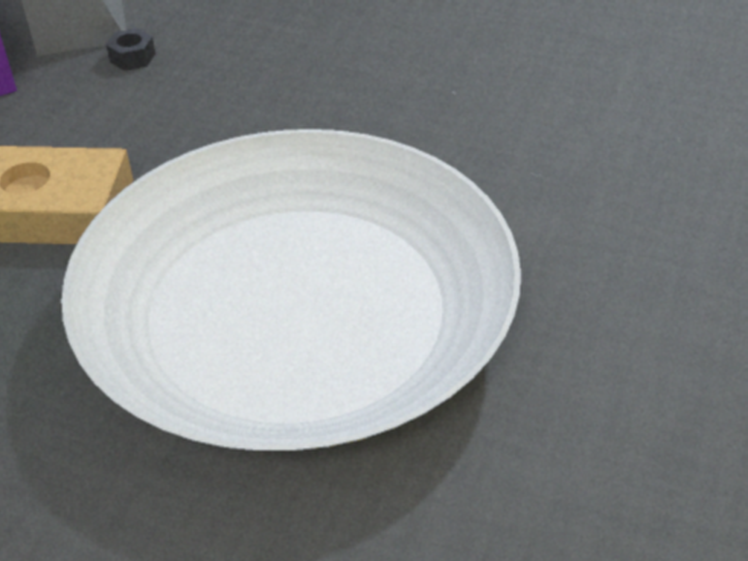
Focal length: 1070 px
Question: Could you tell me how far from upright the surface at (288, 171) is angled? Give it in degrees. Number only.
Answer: 52

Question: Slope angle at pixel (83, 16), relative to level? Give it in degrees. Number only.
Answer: 90

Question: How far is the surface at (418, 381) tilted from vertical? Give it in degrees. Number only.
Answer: 56

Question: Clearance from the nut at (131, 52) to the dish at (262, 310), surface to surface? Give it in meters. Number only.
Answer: 0.087

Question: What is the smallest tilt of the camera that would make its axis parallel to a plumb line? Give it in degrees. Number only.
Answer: 46

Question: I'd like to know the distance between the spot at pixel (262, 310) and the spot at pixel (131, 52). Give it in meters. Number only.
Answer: 0.149

